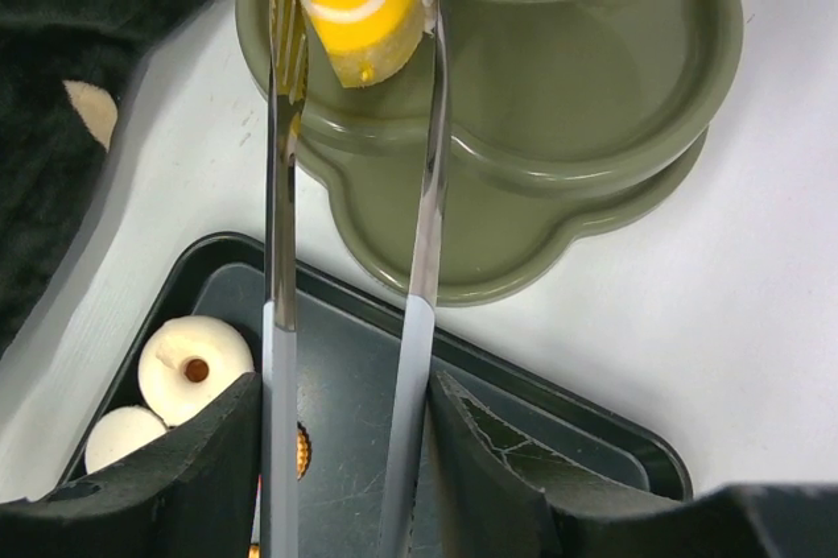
[request] As the frame is displayed, does the black rectangular tray located at (215,282) sit down or up from the yellow pastry located at (371,29)?
[reply] Down.
[request] The yellow pastry located at (371,29) is the destination. Which way should the black rectangular tray located at (215,282) be pushed: left or right?
[reply] Right.
[request] Which way does the yellow pastry located at (371,29) need to move relative to the camera to reach the black rectangular tray located at (215,282), farther or closer?
[reply] Farther.
